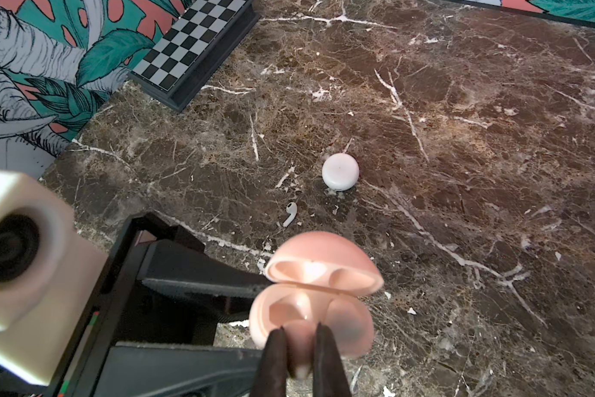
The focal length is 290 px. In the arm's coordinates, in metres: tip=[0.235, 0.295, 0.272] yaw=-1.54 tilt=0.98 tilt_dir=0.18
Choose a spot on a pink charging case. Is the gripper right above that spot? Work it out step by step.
Pink charging case: pixel (351, 328)
Going straight down, the gripper lands at: (346, 344)
Gap right in the image ≈ 0.018 m
Gap up in the image ≈ 0.004 m
Image right, in the arm's axes = (cos(yaw), sin(yaw)) = (cos(-1.54), sin(-1.54)) = (0.031, -1.000)
Image up, in the arm's axes = (-sin(yaw), cos(yaw)) = (1.000, 0.031)
Move = gap right × image right + gap up × image up = 0.018 × (0.031, -1.000) + 0.004 × (1.000, 0.031) = (0.005, -0.018) m
Goal = tip + move = (0.235, 0.295) + (0.005, -0.018) = (0.240, 0.277) m
Distance to move = √(0.005² + (-0.018)²) = 0.019 m
Lined up (within 0.02 m)? 0.019 < 0.02, so yes
